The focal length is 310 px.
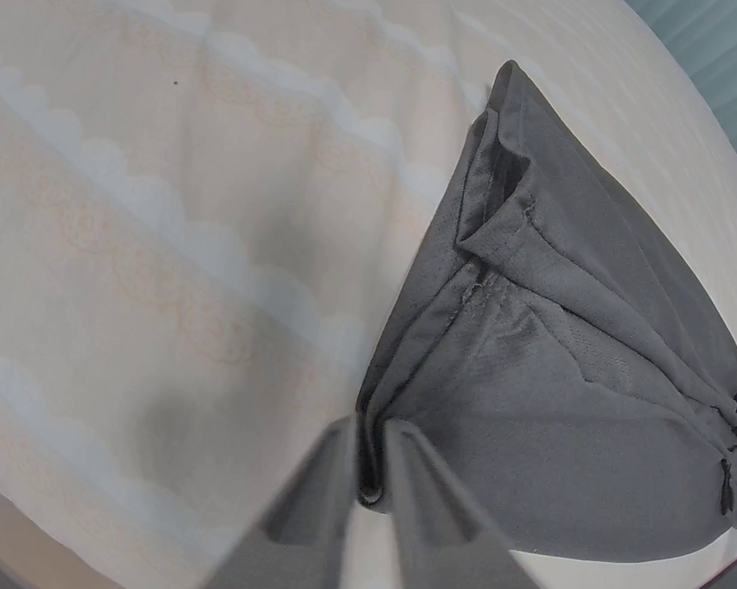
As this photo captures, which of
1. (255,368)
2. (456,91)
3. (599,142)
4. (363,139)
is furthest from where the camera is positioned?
(599,142)

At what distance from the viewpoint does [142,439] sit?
7.7cm

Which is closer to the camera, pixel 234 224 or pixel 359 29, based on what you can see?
pixel 234 224

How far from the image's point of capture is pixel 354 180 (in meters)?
0.11

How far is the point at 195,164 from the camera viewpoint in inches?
3.76

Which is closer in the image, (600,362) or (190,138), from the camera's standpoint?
(190,138)

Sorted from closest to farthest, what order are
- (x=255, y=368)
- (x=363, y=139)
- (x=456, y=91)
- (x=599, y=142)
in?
(x=255, y=368), (x=363, y=139), (x=456, y=91), (x=599, y=142)

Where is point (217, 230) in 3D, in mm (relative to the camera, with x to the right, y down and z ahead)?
(-50, -20, 95)

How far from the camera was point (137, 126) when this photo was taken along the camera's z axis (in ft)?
0.29

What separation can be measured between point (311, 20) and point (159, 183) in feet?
0.38

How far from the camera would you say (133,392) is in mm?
78

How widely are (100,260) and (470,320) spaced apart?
12.9cm

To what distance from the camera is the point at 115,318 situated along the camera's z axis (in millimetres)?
80

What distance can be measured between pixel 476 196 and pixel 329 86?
3.17 inches

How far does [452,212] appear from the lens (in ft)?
0.40

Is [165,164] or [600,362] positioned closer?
[165,164]

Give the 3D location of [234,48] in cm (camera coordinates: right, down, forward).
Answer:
(-6.1, -10.8, 10.8)

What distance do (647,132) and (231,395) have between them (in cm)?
42.6

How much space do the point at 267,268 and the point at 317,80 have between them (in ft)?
0.29

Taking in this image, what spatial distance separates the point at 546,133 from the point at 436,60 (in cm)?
7.5

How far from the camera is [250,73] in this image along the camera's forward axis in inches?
4.26

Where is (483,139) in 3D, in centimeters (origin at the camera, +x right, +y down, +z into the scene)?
(5.4, -7.2, 13.0)

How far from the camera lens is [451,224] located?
12.1 centimetres
